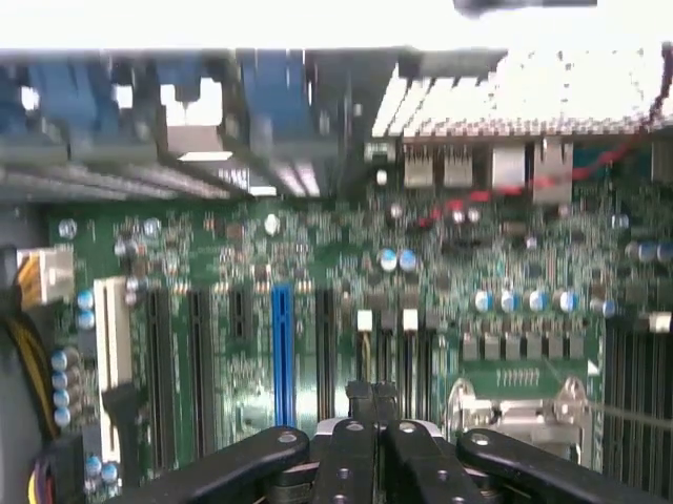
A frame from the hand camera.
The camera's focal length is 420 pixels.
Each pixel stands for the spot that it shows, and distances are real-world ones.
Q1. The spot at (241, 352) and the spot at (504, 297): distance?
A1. 13.2 centimetres.

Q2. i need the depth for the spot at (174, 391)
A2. 20.8 centimetres.

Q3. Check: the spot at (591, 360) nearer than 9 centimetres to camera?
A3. No.

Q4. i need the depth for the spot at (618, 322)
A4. 19.6 centimetres.

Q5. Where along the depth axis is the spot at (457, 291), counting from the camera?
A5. 20.6 centimetres.

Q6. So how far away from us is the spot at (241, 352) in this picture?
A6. 20.7 centimetres.

